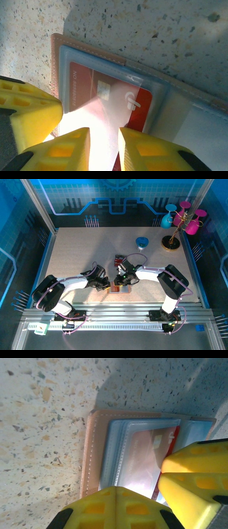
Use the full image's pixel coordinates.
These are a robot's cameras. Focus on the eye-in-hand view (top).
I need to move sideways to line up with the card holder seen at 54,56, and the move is 0.039 m left.
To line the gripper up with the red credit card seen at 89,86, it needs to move 0.010 m left.
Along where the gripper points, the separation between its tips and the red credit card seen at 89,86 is 0.025 m.
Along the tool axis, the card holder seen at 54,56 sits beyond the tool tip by 0.050 m.
